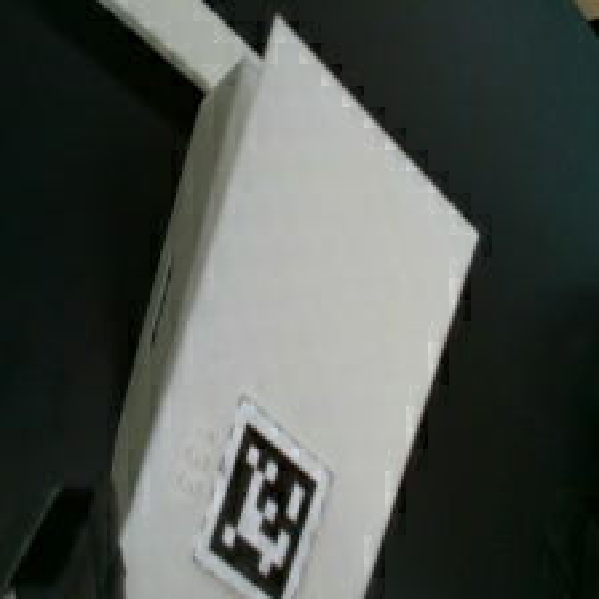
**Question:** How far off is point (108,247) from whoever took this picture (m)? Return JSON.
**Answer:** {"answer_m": 0.241}

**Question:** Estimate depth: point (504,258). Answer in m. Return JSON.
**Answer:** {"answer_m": 0.333}

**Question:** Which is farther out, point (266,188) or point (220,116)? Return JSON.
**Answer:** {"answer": "point (220,116)"}

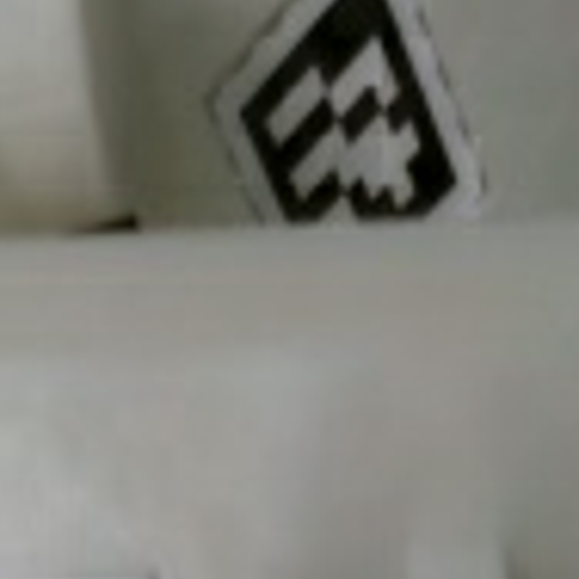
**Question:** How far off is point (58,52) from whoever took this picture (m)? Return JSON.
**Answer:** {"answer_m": 0.095}

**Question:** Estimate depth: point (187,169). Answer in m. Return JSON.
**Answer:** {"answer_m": 0.124}

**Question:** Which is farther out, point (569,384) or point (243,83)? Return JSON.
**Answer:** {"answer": "point (243,83)"}

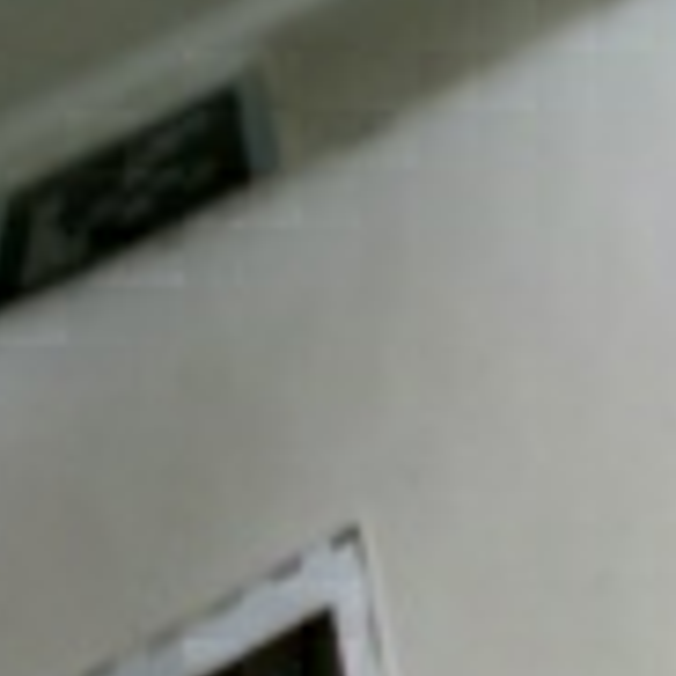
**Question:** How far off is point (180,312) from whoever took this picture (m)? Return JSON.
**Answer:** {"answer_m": 0.082}

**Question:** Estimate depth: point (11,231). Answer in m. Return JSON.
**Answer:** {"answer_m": 0.091}

